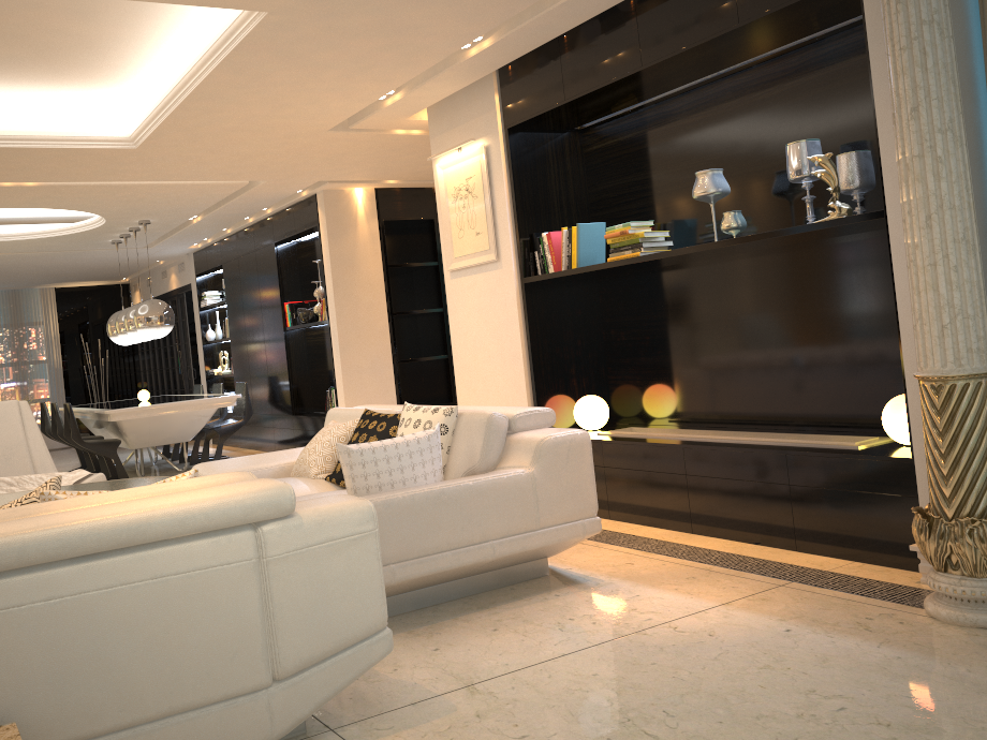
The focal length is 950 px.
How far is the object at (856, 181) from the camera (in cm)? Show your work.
Edge pixels: (851, 150), (860, 213)
Actual size ≈ 28.0 cm
Size in the image = sqrt((860 - 851)^2 + (213 - 150)^2) = 64 px
Distance = focal length * actual size / size in the image = 950 * 28.0 / 64 = 415.6 cm
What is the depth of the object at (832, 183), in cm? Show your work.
Edge pixels: (820, 154), (840, 217)
Actual size ≈ 28.1 cm
Size in the image = sqrt((840 - 820)^2 + (217 - 154)^2) = 66 px
Distance = focal length * actual size / size in the image = 950 * 28.1 / 66 = 404.5 cm
